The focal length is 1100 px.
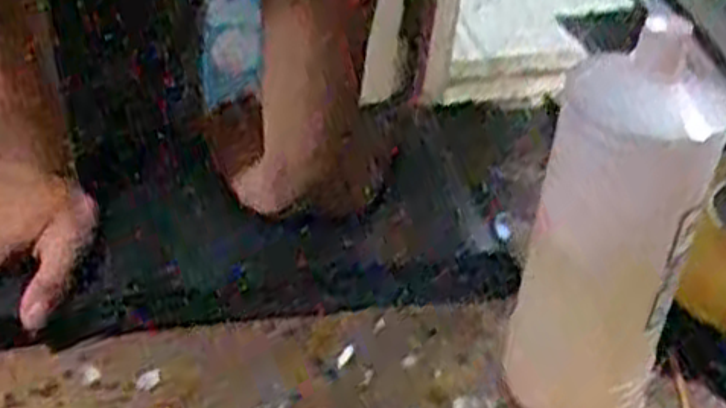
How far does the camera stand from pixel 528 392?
0.637 meters

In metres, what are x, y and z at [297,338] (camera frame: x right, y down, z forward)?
(-0.039, 0.080, 0.658)

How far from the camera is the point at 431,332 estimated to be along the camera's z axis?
0.681 meters

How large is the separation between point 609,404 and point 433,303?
12.5 centimetres

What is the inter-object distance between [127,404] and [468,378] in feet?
0.651

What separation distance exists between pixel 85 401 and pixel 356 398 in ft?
0.503

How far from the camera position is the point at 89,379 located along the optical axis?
24.62 inches

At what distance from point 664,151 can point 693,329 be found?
0.533ft

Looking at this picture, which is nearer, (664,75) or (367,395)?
(664,75)

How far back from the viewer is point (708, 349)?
25.85 inches

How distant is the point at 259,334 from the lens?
66.1 cm

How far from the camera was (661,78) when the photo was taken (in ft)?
1.736

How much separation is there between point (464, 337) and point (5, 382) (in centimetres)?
27.2

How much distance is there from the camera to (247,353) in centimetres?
64.7

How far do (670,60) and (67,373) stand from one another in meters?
0.366

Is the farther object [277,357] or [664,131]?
[277,357]

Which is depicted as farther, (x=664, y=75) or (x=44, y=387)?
(x=44, y=387)

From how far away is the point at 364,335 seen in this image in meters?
0.666

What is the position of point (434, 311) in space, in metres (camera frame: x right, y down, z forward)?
(0.045, 0.067, 0.691)

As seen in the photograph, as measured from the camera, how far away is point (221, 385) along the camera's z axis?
62.8 cm

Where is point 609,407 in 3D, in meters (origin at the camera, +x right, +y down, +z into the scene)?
(0.139, 0.115, 0.632)
